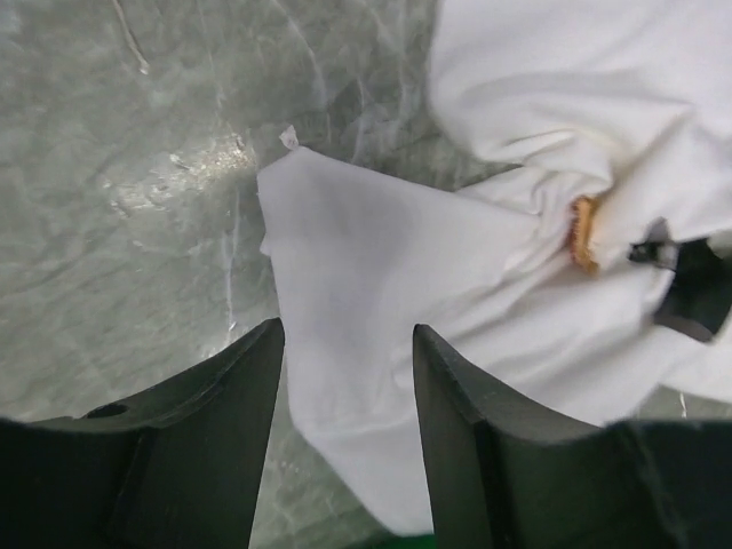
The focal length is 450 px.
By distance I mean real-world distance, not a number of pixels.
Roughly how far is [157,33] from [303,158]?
7.9 cm

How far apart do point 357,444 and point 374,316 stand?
0.08 m

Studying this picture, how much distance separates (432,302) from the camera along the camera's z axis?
0.23 m

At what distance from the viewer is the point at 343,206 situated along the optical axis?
21.8 centimetres

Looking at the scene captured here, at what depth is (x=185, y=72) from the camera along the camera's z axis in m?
0.19

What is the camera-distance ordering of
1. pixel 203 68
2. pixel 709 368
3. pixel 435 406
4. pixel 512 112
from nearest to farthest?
pixel 435 406, pixel 203 68, pixel 512 112, pixel 709 368

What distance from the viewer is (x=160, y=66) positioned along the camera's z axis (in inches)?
7.55

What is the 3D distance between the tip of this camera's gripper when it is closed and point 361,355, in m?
0.09

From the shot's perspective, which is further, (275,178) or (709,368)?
(709,368)

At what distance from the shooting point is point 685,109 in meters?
0.23

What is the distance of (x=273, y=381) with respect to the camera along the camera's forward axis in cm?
13.6

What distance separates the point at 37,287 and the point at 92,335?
3.3 centimetres

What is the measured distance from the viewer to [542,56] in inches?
8.66

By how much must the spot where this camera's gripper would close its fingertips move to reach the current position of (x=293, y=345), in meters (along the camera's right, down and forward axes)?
(-0.031, 0.018, 0.084)

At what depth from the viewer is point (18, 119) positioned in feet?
0.62

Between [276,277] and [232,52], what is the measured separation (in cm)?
10.4

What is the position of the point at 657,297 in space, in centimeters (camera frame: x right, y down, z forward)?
(15.0, 1.1, 22.8)

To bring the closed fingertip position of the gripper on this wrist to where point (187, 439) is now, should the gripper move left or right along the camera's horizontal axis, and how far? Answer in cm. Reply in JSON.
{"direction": "left", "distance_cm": 2.3}

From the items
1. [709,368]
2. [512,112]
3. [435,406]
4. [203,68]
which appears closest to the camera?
[435,406]

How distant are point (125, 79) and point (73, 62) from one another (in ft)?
0.07

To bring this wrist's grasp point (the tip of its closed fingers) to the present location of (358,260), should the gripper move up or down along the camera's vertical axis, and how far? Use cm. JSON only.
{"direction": "up", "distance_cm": 2.6}

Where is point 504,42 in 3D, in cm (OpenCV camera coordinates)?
(6.8, -11.3, 21.5)

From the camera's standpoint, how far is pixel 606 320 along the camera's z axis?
0.752 feet

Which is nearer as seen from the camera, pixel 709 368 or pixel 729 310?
pixel 729 310

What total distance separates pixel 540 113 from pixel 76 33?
215 mm

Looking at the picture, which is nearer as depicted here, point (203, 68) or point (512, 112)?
point (203, 68)

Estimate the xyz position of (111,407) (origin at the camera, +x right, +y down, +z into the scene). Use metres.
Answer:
(-0.044, 0.022, 0.076)
